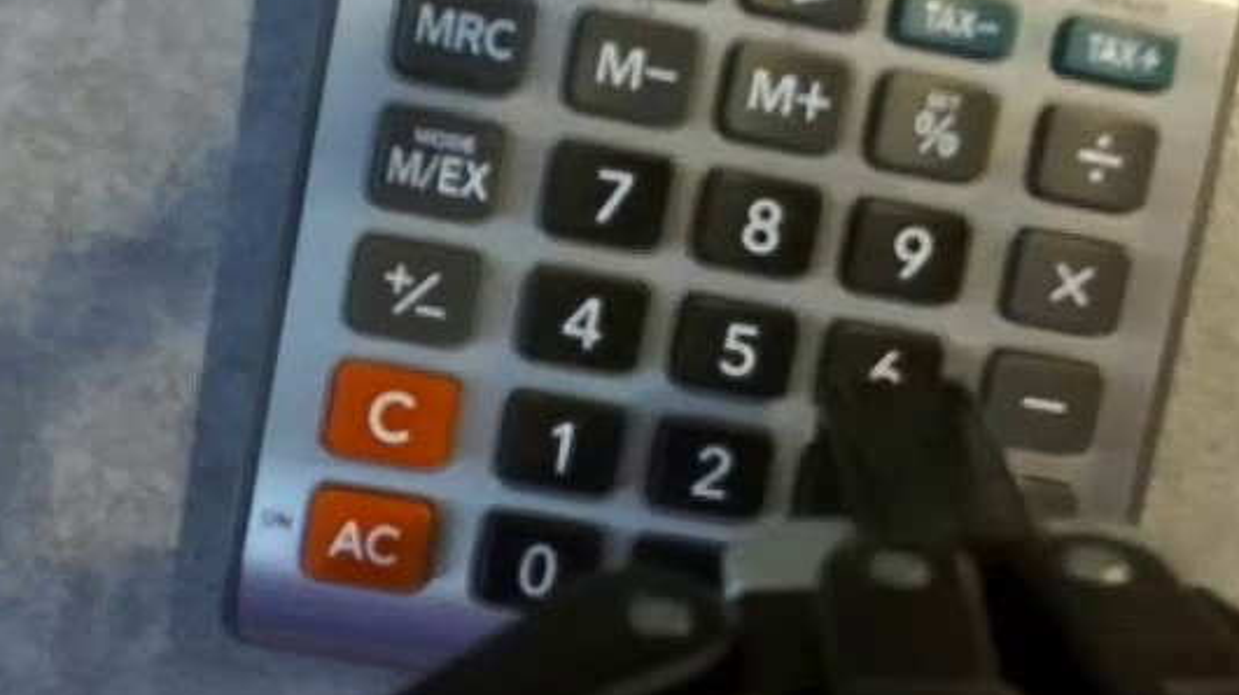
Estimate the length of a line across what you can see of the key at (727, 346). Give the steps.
Actual size ≈ 1.4 cm
Opposite edges: (675, 337), (793, 358)
Apparent size = √((793 − 675)² + (358 − 337)²) = 120 px
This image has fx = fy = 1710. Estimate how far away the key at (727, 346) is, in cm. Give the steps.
Depth = focal length × actual size / apparent size = 1710 × 1.4 / 120 = 19.9 cm
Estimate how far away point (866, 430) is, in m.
0.154
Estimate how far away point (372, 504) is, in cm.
19.1
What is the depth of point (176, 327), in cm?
19.9
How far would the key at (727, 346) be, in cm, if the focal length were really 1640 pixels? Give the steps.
Depth = focal length × actual size / apparent size = 1640 × 1.4 / 120 = 19.1 cm
